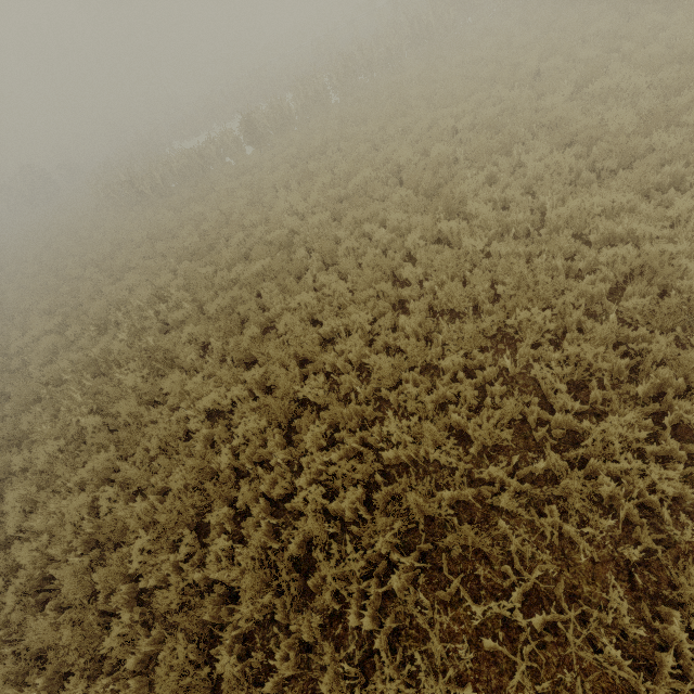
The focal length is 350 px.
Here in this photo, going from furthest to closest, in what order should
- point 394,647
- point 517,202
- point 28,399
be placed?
point 28,399 > point 517,202 > point 394,647

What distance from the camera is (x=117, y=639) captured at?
462cm

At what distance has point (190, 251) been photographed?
12555 millimetres

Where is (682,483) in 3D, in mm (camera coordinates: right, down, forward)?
(3302, 1339, 3414)

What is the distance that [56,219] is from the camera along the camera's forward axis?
2712cm

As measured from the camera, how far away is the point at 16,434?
348 inches

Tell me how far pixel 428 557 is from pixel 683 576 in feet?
7.68

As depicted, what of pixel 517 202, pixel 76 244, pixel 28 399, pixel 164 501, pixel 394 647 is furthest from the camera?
pixel 76 244

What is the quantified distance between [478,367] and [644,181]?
4627 millimetres

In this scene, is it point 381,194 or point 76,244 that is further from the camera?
point 76,244

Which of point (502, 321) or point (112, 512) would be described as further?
point (112, 512)

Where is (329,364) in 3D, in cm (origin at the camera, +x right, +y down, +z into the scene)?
(-34, 34, 659)

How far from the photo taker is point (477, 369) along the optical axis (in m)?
5.59

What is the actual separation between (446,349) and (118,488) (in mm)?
6717

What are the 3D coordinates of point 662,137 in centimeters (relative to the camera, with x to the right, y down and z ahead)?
(601, -400, 662)

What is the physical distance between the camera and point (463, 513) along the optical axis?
4371 millimetres

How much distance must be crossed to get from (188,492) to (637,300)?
731cm

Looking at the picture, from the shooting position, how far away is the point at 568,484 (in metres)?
3.70

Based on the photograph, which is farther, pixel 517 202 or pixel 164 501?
pixel 517 202

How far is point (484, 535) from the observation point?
3.88 m

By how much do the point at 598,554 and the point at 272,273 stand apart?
8307mm
